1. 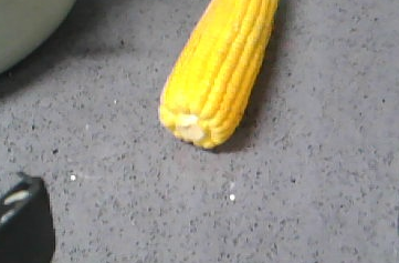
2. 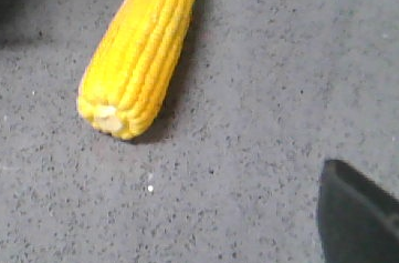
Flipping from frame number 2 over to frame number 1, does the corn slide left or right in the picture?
right

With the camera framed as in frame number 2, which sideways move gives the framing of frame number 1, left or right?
left

